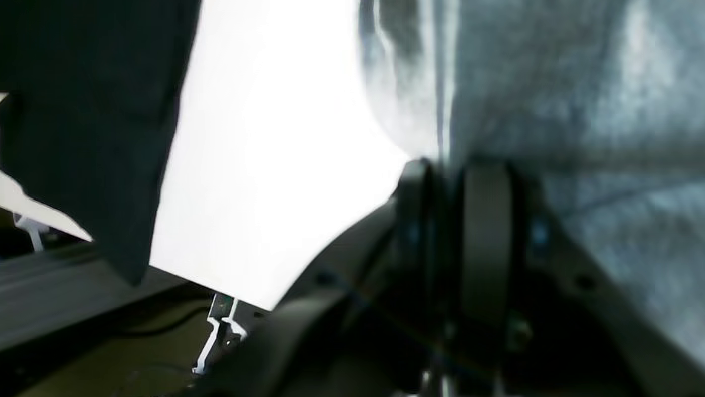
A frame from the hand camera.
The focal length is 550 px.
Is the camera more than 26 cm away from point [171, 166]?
yes
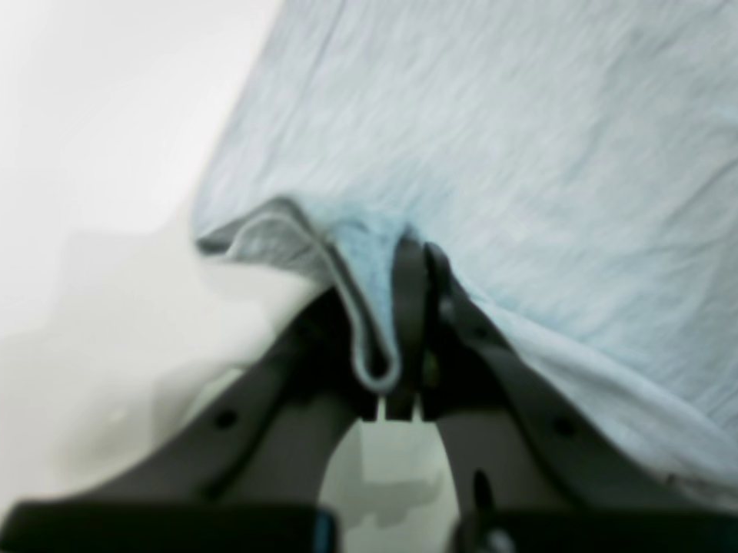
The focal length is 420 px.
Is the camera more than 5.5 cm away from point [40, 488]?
yes
